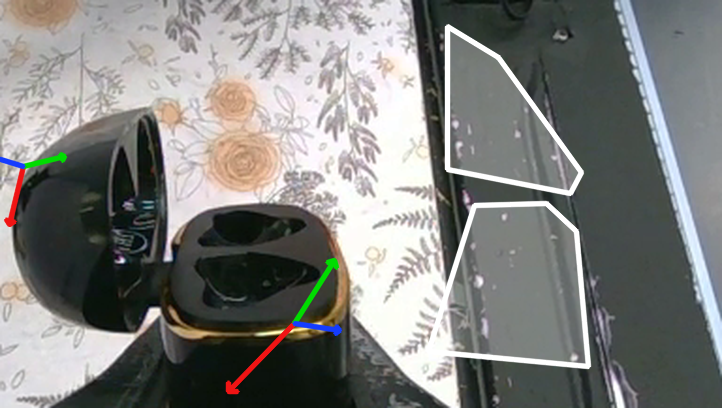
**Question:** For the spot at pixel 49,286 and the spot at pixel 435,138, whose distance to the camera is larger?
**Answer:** spot at pixel 435,138

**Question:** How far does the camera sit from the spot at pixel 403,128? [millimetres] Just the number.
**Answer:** 484

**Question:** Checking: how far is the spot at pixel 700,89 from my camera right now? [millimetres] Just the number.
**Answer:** 523

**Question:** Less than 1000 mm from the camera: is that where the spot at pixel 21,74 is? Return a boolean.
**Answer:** true

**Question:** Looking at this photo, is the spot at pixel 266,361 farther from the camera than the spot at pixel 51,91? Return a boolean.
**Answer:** false

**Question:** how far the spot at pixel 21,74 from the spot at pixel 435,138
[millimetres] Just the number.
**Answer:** 250

